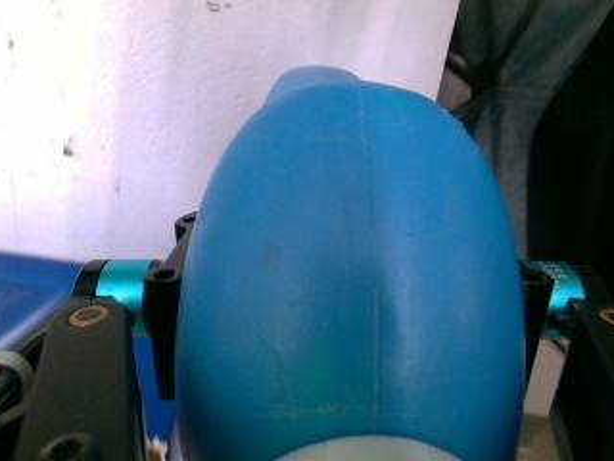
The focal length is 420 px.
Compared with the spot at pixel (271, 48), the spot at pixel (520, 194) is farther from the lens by 12.4 centimetres.
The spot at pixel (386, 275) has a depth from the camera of 6.4 centimetres.
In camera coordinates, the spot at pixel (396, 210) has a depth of 6.7 centimetres.
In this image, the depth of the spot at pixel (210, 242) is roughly 7.0 centimetres.
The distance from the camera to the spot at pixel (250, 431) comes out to 6.0 centimetres.
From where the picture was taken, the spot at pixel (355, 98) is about 8.0 centimetres away.
